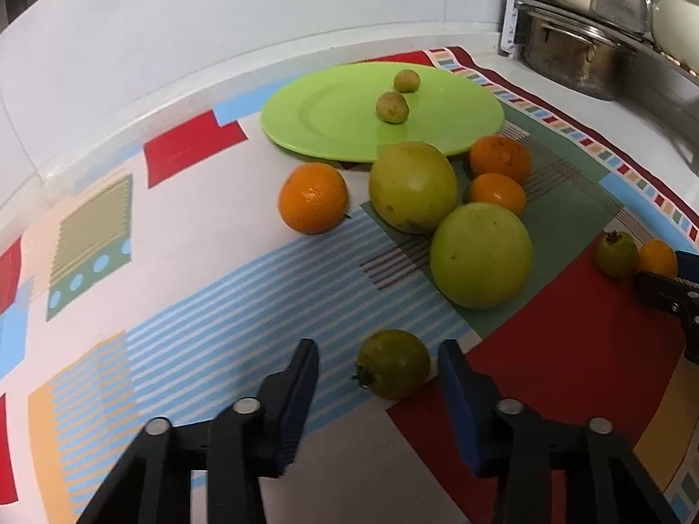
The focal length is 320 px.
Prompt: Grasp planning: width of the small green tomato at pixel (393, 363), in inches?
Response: approximately 1.1 in

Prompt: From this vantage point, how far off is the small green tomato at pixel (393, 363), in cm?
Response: approximately 11.2 cm

